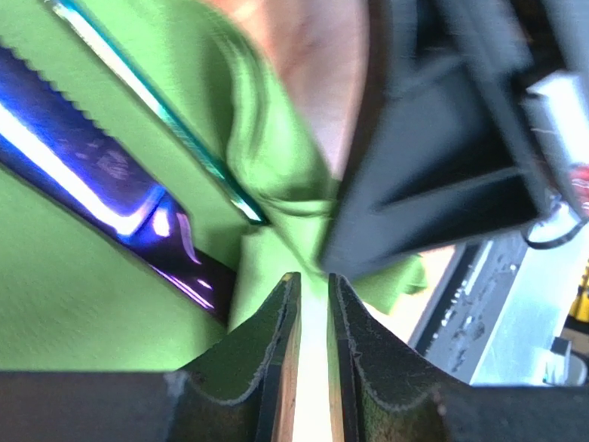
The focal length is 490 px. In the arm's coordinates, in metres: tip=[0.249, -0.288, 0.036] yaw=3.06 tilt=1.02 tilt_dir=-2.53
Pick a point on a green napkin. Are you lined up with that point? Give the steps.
Green napkin: at (19, 294)
Where the gripper would land if it went straight down: (256, 267)
Gap right in the picture ≈ -0.071 m
Gap up in the picture ≈ 0.014 m (measured in the arm's xy plane; from this camera angle, the point appears below the landing spot)
Picture right, in the arm's axes = (cos(yaw), sin(yaw)) = (cos(3.06), sin(3.06)) = (-0.997, 0.082)
Picture up, in the arm's axes = (-sin(yaw), cos(yaw)) = (-0.082, -0.997)
Move = gap right × picture right + gap up × picture up = -0.071 × (-0.997, 0.082) + 0.014 × (-0.082, -0.997) = (0.070, -0.020) m
Goal = tip + move = (0.249, -0.288) + (0.070, -0.020) = (0.319, -0.308) m
Distance to move = √(0.070² + (-0.020)²) = 0.073 m
Lined up (within 0.02 m)? 0.073 ≥ 0.02, so no
